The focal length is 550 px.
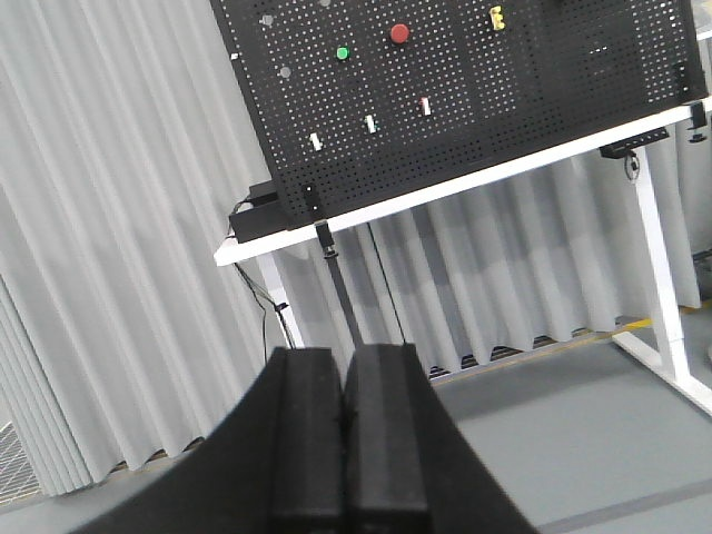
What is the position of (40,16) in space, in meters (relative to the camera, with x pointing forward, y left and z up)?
(1.747, 0.960, 0.717)

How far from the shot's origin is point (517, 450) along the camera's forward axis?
1.572 m

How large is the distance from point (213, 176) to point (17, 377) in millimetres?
991

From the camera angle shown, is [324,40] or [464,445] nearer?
[464,445]

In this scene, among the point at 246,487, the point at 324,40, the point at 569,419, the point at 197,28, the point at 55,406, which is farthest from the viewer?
the point at 55,406

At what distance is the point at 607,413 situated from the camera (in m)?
1.610

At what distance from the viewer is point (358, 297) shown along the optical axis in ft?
6.452

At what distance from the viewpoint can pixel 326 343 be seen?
201.1cm

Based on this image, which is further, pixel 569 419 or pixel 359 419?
pixel 569 419

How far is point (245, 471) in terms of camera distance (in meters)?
0.074

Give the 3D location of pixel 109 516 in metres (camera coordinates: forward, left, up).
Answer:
(0.065, 0.028, -0.032)

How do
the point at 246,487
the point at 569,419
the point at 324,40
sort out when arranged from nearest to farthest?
the point at 246,487 < the point at 324,40 < the point at 569,419

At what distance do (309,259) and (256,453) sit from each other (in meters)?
1.886

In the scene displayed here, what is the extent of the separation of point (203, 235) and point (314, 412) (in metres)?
1.908

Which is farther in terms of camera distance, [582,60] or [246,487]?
[582,60]

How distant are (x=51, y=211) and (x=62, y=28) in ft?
1.984

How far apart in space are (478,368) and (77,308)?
1.456m

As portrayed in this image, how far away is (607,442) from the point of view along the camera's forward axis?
149.3 cm

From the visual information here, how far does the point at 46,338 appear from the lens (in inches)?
76.40

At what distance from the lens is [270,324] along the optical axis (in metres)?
2.008

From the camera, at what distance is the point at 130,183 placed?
188.4 centimetres

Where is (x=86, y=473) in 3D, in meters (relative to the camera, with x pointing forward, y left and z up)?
(2.040, 0.951, -0.851)

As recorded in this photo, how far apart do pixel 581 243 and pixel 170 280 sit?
1.457 m
